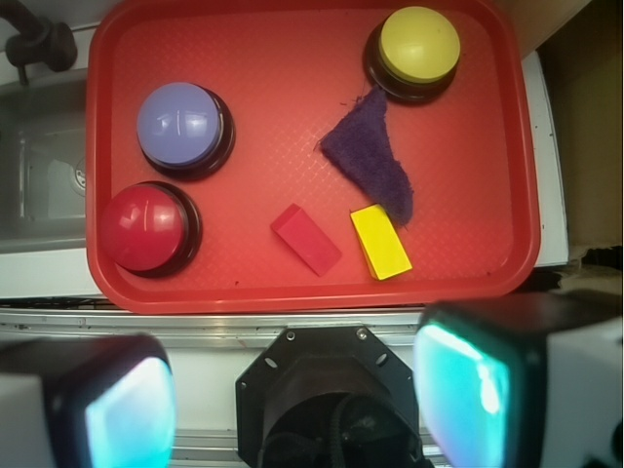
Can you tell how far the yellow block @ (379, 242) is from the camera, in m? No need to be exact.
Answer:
Estimated at 0.28 m.
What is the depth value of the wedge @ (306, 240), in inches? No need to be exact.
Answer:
The camera is 11 in from the wedge @ (306, 240).
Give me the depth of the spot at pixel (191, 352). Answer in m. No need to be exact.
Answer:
It's 0.28 m away.
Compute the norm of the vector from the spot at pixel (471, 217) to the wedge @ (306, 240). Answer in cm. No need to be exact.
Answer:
Just about 16 cm.
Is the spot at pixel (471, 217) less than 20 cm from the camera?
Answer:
no
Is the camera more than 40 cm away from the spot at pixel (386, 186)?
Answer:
no
